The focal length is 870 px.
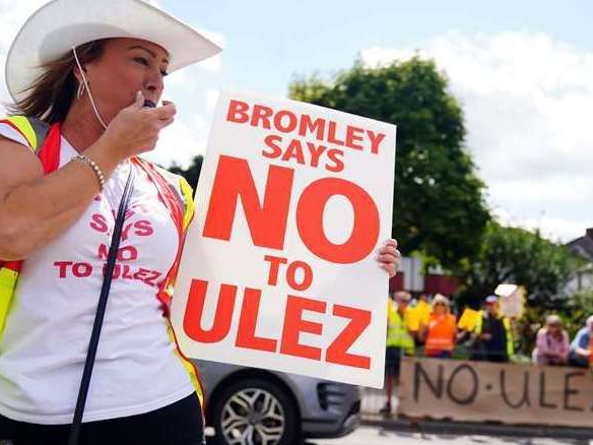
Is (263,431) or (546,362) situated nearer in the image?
(263,431)

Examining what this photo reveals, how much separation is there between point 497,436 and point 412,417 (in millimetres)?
1341

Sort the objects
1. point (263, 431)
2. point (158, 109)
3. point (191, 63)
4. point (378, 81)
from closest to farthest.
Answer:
point (158, 109) → point (191, 63) → point (263, 431) → point (378, 81)

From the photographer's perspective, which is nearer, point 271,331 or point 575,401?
point 271,331

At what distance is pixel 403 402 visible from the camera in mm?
13248

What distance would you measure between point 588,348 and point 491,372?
1.71m

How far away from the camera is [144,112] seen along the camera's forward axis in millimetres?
1917

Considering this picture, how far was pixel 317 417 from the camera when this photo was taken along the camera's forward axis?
834 centimetres

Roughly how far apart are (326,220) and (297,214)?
0.09 metres

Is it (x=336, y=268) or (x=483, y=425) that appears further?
(x=483, y=425)

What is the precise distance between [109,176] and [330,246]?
887mm

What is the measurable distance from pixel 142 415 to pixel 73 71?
87 cm

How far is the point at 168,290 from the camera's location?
2184mm

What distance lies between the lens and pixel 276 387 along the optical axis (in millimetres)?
8367

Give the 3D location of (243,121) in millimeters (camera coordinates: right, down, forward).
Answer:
(-164, -310, 2684)

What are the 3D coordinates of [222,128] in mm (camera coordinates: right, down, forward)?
(-226, -289, 2684)

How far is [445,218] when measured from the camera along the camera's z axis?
35149 millimetres

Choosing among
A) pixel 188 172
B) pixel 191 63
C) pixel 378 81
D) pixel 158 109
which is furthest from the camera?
pixel 188 172

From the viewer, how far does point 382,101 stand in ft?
119

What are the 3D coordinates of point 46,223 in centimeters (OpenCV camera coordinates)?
(-53, 0, 184)

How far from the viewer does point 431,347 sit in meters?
14.7

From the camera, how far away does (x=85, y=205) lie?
191cm

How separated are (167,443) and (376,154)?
1.18 meters
